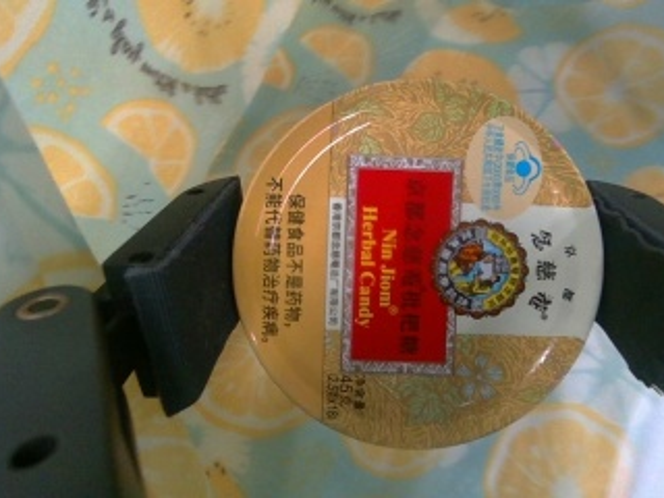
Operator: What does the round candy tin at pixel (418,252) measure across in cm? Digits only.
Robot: 6.4
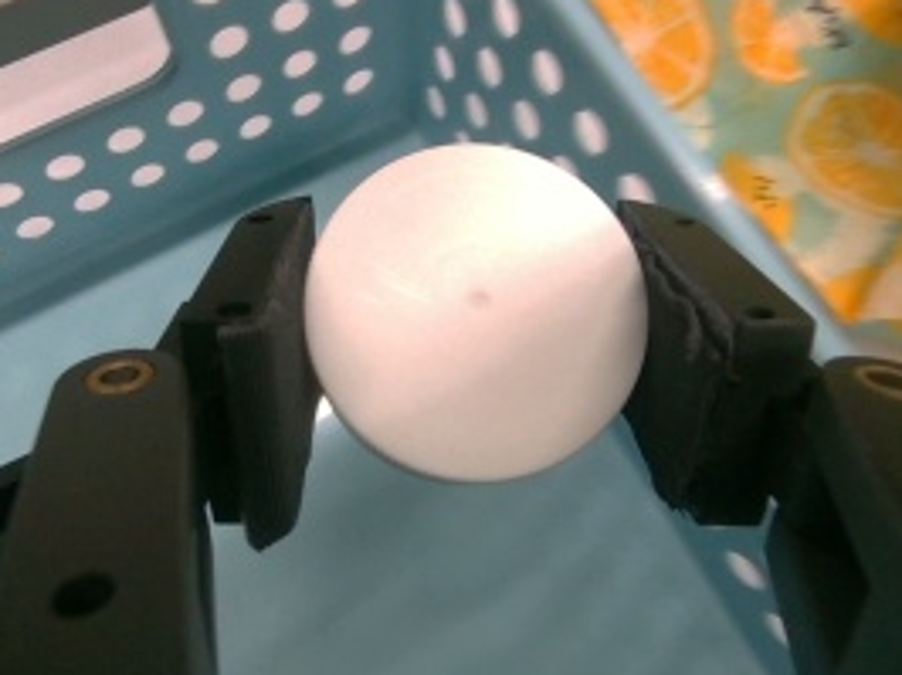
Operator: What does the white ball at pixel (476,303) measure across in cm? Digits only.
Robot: 3.9
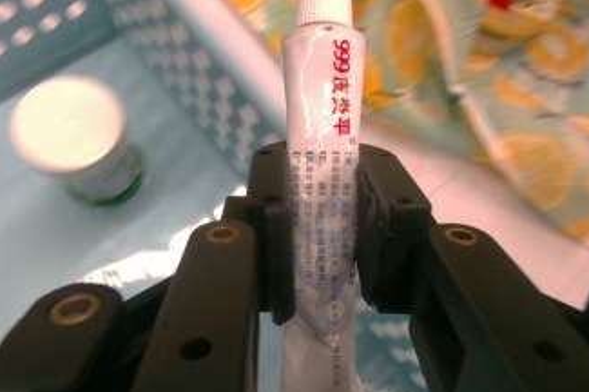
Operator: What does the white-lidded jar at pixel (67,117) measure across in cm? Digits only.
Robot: 3.9
